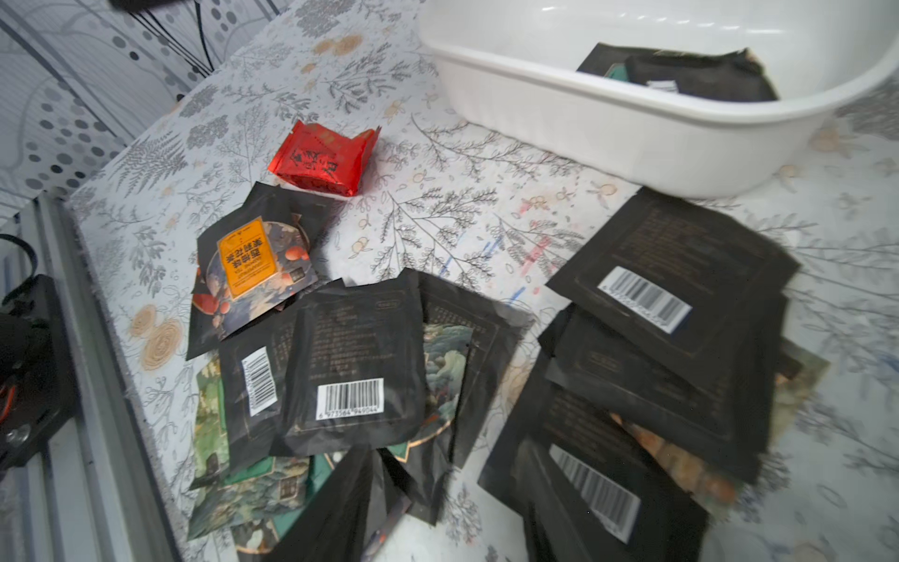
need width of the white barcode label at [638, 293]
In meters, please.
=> 0.016 meters.
